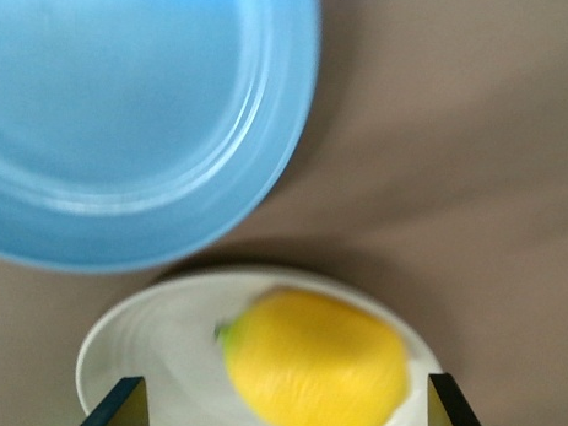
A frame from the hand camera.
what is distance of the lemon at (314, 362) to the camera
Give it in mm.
212

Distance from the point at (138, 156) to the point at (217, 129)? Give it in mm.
37

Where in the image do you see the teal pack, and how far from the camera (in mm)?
Not found.

